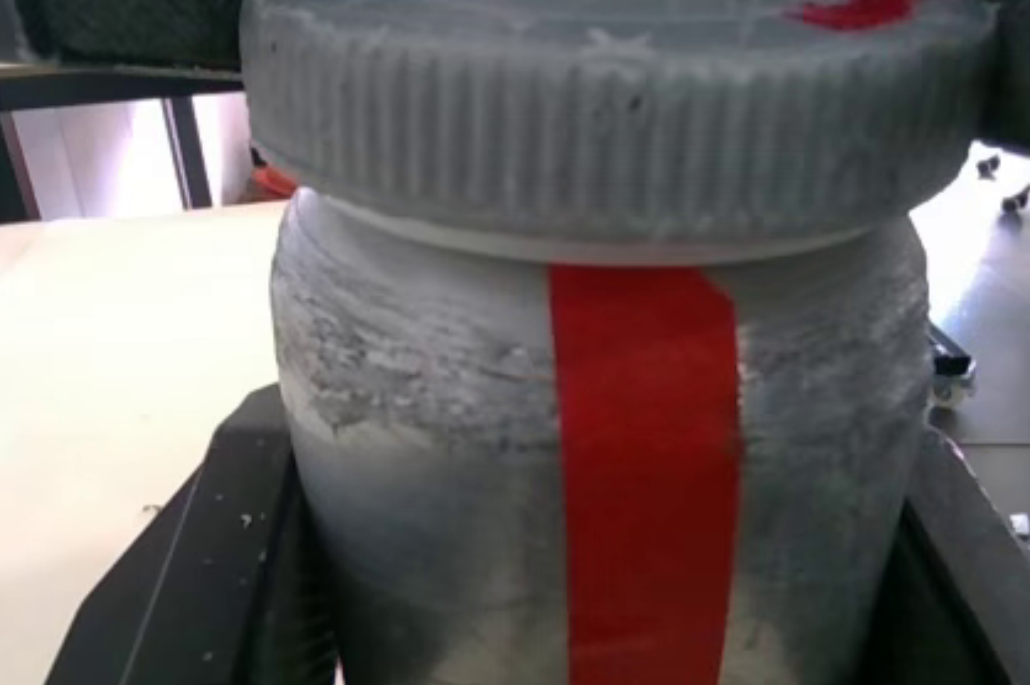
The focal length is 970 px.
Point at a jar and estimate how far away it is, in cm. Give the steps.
Pixel: (600, 582)
Edge pixels: (291, 423), (917, 423)
Size in pixels = 917 - 291 = 626 px
Real size: about 4.1 cm
Distance from the camera = focal length * real size / size in pixels = 970 * 4.1 / 626 = 6.4 cm
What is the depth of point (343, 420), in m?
0.062
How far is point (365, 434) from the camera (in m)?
0.061
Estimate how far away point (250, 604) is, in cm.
6.2
